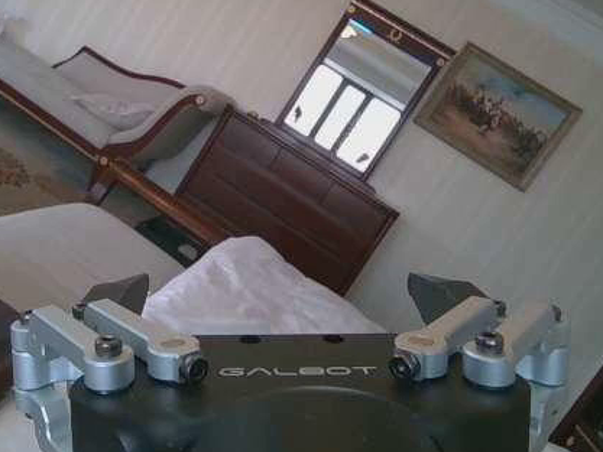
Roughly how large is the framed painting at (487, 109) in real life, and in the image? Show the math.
Actual size: about 78.9 cm
Endpoints: (439, 78), (552, 151)
Size in the image = sqrt((552 - 439)^2 + (151 - 78)^2) = 135 px
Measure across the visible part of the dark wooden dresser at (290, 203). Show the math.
Actual size: about 109.6 cm
Endpoints: (204, 147), (369, 254)
Size in the image = sqrt((369 - 204)^2 + (254 - 147)^2) = 197 px
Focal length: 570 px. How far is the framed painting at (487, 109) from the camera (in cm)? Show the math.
Depth = focal length * actual size / size in the image = 570 * 78.9 / 135 = 333.1 cm
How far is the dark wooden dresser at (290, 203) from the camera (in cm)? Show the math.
Depth = focal length * actual size / size in the image = 570 * 109.6 / 197 = 317.1 cm
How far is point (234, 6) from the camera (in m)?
3.671
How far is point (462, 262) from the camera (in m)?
3.456
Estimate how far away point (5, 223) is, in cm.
135.5
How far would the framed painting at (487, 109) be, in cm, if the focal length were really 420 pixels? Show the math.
Depth = focal length * actual size / size in the image = 420 * 78.9 / 135 = 245.5 cm
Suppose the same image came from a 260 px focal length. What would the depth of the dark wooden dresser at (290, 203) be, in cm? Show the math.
Depth = focal length * actual size / size in the image = 260 * 109.6 / 197 = 144.6 cm
